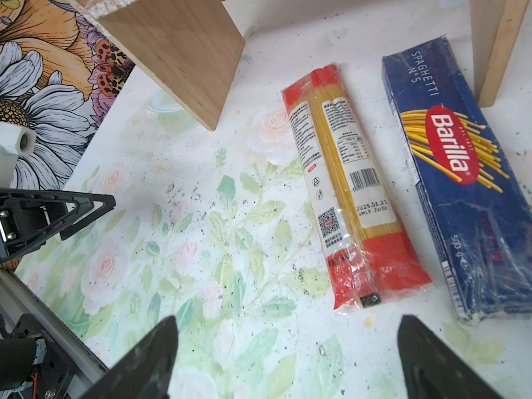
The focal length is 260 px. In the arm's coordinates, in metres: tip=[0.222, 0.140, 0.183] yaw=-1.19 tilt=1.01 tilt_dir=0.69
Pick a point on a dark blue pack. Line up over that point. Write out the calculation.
Dark blue pack: pixel (497, 260)
Spot straight below the gripper: (367, 325)
Error right in the picture ≈ 0.104 m
Error up in the picture ≈ 0.038 m
Picture right, in the arm's axes = (cos(yaw), sin(yaw)) = (cos(-1.19), sin(-1.19)) = (0.372, -0.928)
Picture up, in the arm's axes = (-sin(yaw), cos(yaw)) = (0.928, 0.372)
Move = error right × picture right + error up × picture up = 0.104 × (0.372, -0.928) + 0.038 × (0.928, 0.372) = (0.074, -0.082) m
Goal = tip + move = (0.222, 0.140) + (0.074, -0.082) = (0.296, 0.058) m
Distance to move = √(0.074² + (-0.082)²) = 0.110 m
Lined up to begin with (within 0.02 m)? 0.110 ≥ 0.02, so no
